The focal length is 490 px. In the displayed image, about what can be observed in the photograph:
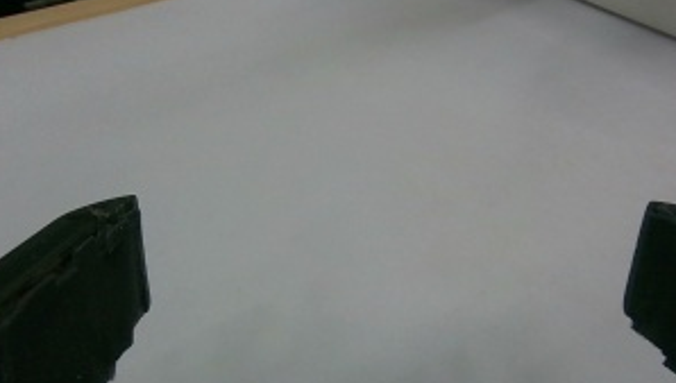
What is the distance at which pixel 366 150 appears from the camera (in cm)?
25.5

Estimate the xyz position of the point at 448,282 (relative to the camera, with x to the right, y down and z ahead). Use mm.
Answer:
(44, 36, 195)

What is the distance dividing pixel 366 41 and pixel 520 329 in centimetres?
22.9

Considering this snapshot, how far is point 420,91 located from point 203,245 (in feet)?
0.526

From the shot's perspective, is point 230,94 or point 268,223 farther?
point 230,94

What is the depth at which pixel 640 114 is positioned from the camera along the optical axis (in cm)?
27.6

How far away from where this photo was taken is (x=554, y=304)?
0.187 metres

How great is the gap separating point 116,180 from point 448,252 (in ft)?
0.528

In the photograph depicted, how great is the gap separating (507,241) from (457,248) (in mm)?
22

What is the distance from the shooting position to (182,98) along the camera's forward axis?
29.2 cm

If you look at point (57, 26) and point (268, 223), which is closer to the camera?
point (268, 223)

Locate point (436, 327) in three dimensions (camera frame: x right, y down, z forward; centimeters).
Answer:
(3.6, 5.0, 18.0)

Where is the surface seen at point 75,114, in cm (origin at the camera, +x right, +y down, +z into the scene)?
(-15.0, -4.4, 28.1)

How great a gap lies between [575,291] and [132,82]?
27.1cm

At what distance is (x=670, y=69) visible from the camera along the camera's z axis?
31.2 centimetres

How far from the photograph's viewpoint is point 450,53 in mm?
330

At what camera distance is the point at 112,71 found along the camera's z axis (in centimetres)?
31.6

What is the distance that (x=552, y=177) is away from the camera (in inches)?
9.39

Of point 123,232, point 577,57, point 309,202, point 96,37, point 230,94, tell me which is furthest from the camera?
point 96,37

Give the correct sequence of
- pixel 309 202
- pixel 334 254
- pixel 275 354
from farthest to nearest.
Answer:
pixel 309 202 > pixel 334 254 > pixel 275 354

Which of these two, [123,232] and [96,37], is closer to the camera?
[123,232]

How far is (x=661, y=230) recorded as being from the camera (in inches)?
3.24

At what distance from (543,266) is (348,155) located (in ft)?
0.349
